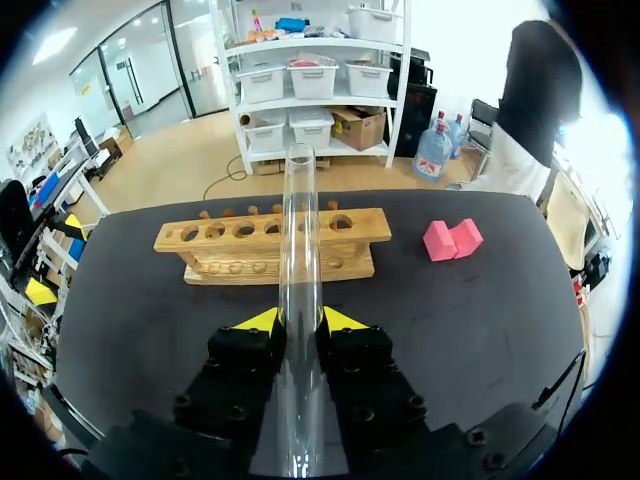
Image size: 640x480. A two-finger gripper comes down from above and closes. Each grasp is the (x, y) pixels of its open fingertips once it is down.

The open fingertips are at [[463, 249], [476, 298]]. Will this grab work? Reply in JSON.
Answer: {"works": false, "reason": "finger_hits_object"}

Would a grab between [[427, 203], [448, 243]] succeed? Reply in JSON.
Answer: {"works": false, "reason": "slips"}

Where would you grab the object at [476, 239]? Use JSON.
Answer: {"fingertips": [[450, 222], [465, 266]]}

